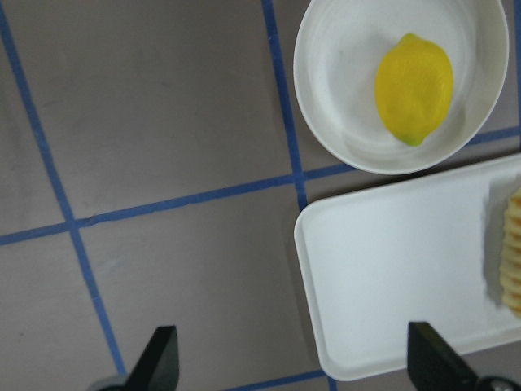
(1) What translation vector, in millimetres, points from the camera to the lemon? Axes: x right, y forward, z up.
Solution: [131, 323, 98]
